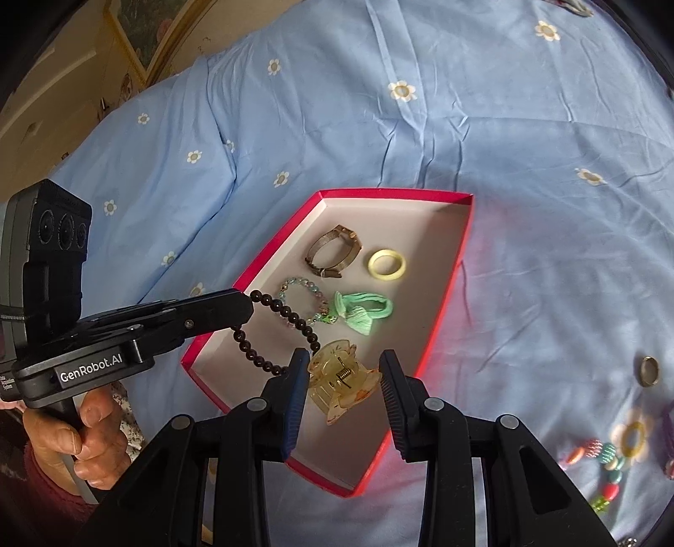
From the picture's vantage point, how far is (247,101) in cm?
51.9

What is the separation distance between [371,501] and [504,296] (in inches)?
7.07

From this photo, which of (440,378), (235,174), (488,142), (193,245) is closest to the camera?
(440,378)

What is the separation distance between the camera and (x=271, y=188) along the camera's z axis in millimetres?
541

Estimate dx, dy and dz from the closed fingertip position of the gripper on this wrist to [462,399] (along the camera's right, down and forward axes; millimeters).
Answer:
(76, 35, 14)

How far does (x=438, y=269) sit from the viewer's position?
22.0 cm

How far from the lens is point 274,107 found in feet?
1.615

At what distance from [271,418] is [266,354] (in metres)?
0.162

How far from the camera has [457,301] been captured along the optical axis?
0.644 ft

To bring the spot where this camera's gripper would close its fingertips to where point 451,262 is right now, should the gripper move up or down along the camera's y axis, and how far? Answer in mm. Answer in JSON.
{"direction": "up", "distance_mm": 60}

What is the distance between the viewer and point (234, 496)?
41 millimetres

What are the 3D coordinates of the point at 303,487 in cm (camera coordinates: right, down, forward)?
(-2.7, 13.8, 14.0)

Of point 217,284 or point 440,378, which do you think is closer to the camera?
point 440,378

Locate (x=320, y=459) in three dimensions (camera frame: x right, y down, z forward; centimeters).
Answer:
(-1.5, 11.7, 15.0)

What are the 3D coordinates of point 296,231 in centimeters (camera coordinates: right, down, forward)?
(-5.9, -7.4, 32.6)

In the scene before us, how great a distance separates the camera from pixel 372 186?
0.395 m

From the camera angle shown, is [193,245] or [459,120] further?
[193,245]

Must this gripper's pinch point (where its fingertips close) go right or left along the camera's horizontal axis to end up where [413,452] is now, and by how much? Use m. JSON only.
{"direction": "right", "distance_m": 0.020}

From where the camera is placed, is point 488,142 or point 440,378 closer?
point 440,378

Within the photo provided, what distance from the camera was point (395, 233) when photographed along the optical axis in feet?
0.889

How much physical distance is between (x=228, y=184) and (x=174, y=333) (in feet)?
2.238

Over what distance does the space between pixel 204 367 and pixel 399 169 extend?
1.277 feet

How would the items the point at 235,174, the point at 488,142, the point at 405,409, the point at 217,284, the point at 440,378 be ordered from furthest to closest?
the point at 235,174, the point at 217,284, the point at 488,142, the point at 440,378, the point at 405,409

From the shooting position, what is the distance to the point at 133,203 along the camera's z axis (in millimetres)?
520

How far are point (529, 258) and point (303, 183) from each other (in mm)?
422

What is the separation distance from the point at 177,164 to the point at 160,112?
0.246m

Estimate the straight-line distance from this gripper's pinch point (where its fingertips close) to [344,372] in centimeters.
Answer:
0.7
